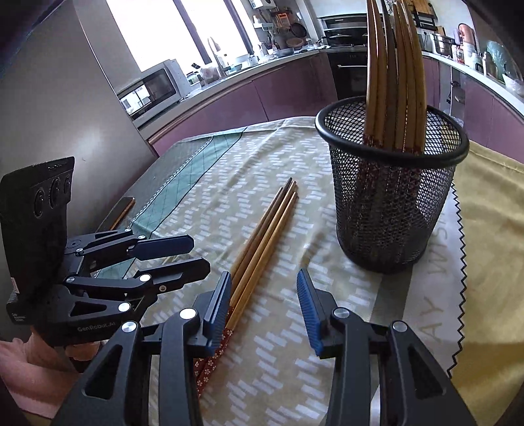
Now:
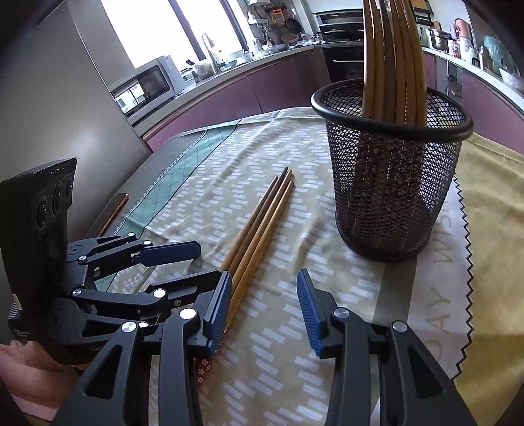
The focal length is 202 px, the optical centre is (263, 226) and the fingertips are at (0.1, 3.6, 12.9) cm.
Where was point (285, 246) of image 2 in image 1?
[288, 256]
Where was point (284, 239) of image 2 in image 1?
[287, 248]
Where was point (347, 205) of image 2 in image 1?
[347, 218]
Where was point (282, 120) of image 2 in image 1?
[287, 129]
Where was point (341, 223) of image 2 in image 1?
[341, 235]
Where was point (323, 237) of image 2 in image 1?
[324, 247]
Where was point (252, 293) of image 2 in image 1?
[256, 299]
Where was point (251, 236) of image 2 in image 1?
[256, 245]
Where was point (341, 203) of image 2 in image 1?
[341, 216]
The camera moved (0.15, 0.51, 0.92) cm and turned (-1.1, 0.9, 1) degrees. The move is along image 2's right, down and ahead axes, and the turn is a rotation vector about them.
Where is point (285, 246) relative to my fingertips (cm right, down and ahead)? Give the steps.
Same point in image 1: (288, 256)
Lens distortion: small
Corrected for the turn = (288, 256) rotated by (1.1, -0.9, -1) degrees = (285, 252)
Shift in y = 252 - 246 = 6 px, too small to triangulate
Depth ≈ 15.5 cm
Right of the camera = (x - centre x) · depth / focal length = (285 - 263) · 15.5 / 202 = 1.7 cm
Down from the camera = (y - centre y) · depth / focal length = (246 - 226) · 15.5 / 202 = 1.5 cm
From the fingertips = (right, down, depth) - fingertips = (1.7, 1.5, 15.5) - (0.1, 3.6, 12.9) = (1.6, -2.1, 2.6) cm
Is that point where the fingertips would close? no
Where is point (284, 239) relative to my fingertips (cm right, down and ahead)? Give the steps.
Same point in image 1: (287, 248)
Lens distortion: small
Corrected for the turn = (287, 248) rotated by (1.1, -0.9, -1) degrees = (284, 244)
Shift in y = 244 - 239 = 5 px, too small to triangulate
Depth ≈ 16.0 cm
Right of the camera = (x - centre x) · depth / focal length = (284 - 263) · 16.0 / 202 = 1.7 cm
Down from the camera = (y - centre y) · depth / focal length = (239 - 226) · 16.0 / 202 = 1.0 cm
From the fingertips = (right, down, depth) - fingertips = (1.7, 1.0, 16.0) - (0.1, 3.6, 12.9) = (1.6, -2.6, 3.1) cm
Is that point where the fingertips would close? no
